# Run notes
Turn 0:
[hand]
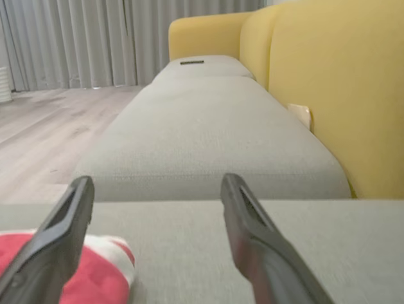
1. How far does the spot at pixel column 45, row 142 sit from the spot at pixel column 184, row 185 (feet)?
Roughly 5.1 feet.
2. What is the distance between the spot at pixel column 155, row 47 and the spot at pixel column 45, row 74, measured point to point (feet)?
I get 4.6 feet.
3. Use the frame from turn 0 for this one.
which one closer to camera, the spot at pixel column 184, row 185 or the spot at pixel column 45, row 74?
The spot at pixel column 184, row 185 sits closer.
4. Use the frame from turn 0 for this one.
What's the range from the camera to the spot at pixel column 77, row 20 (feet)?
It's about 11.5 feet away.
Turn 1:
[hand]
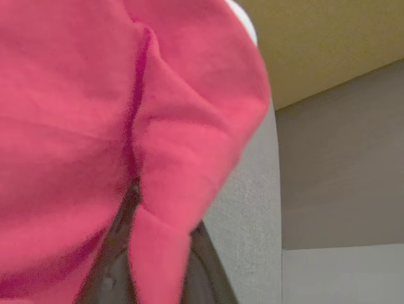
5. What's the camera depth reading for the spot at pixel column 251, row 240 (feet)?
Looks like 0.9 feet.
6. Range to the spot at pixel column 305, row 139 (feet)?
The spot at pixel column 305, row 139 sits about 1.8 feet away.
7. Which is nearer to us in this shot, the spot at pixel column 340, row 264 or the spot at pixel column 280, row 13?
The spot at pixel column 280, row 13 is nearer the lens.
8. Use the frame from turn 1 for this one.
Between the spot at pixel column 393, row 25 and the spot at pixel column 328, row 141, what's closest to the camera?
It looks like the spot at pixel column 393, row 25 is nearer.
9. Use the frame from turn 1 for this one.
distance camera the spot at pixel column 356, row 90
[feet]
Close to 1.7 feet.
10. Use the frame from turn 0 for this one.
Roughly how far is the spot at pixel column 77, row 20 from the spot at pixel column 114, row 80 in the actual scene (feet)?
Best guess: 2.6 feet.
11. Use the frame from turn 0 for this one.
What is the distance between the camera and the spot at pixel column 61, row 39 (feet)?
Roughly 11.7 feet from the viewpoint.
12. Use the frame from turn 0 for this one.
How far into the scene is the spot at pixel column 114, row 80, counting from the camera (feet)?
About 12.3 feet.
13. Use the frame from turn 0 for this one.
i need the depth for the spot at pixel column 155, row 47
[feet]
Estimated at 11.9 feet.
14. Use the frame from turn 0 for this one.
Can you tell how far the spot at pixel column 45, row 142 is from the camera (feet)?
6.0 feet.
